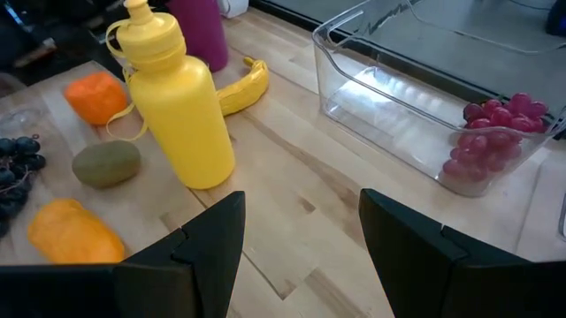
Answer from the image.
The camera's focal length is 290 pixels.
### The purple bottle: how do the jaws need to move on all three axes to get there? A rough figure will do.
Left: 5 in; up: 4 in; forward: 14 in.

### How far does the hand need to go straight ahead to be even with the green fruit? A rough figure will do.
Around 8 in.

### How big is the gap between the gripper tips and the banana? A rough figure will do.
Around 12 in.

### Relative to the gripper, is the green fruit on the left?
Yep.

